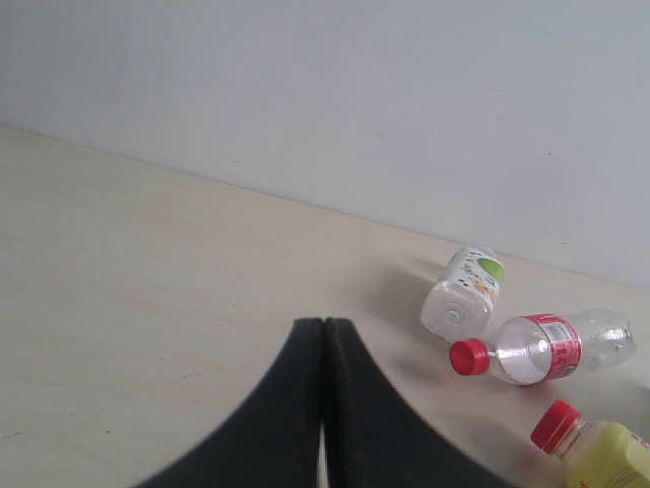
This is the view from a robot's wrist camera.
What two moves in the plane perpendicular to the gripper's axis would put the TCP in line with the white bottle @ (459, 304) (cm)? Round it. right: 13 and down: 18
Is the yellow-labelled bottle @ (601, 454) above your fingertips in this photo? no
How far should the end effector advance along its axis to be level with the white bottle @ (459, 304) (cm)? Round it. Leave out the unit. 33
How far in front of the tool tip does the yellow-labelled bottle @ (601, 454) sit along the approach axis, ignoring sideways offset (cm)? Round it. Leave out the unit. 18
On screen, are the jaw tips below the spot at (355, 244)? yes
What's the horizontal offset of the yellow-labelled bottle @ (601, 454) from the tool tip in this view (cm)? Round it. right: 20
